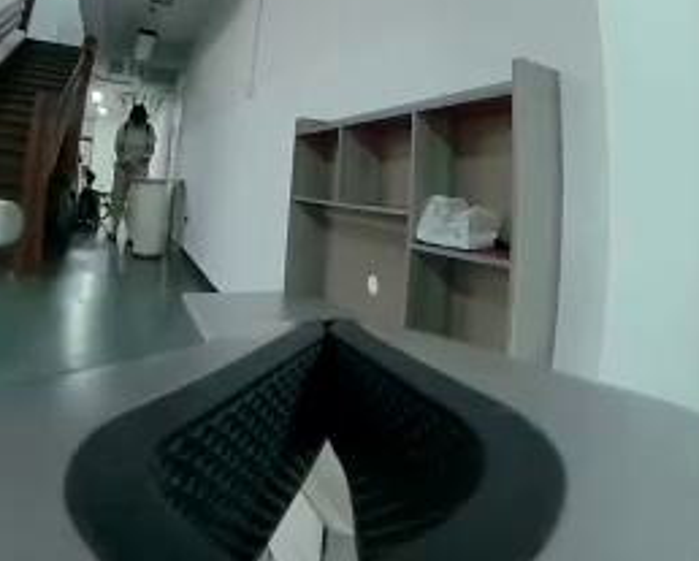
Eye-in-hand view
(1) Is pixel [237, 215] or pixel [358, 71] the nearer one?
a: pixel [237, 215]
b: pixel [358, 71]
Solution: b
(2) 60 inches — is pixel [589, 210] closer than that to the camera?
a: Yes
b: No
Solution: a
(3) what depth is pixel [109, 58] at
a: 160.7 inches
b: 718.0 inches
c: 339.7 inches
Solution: a
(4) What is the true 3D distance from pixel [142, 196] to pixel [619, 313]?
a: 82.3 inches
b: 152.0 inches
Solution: b
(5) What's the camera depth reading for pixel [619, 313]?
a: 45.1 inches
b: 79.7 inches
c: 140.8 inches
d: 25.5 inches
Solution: d
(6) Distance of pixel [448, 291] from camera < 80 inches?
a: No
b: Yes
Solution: b
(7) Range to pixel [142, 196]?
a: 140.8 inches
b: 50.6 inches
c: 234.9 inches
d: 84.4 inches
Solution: a
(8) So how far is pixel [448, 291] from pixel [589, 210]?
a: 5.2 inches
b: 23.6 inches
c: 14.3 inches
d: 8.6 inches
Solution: c
